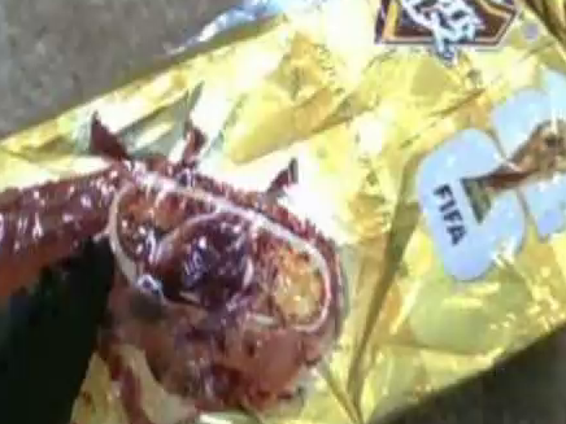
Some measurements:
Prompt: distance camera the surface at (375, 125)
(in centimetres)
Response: Around 12 centimeters

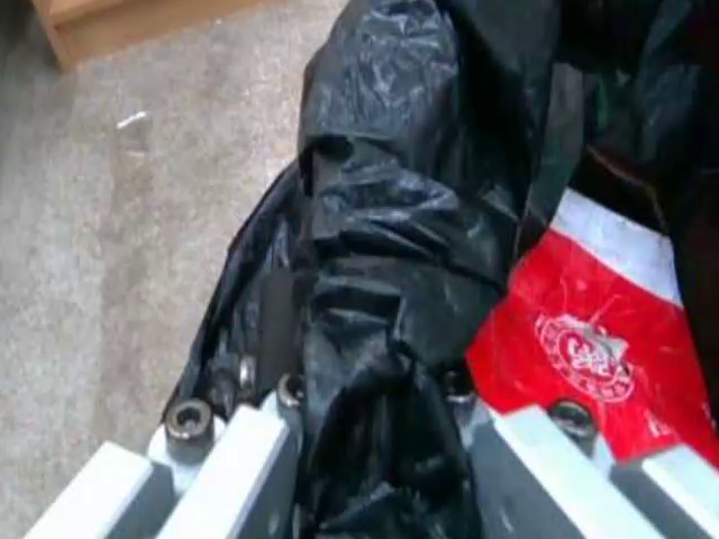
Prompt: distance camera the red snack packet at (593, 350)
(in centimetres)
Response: Around 23 centimeters

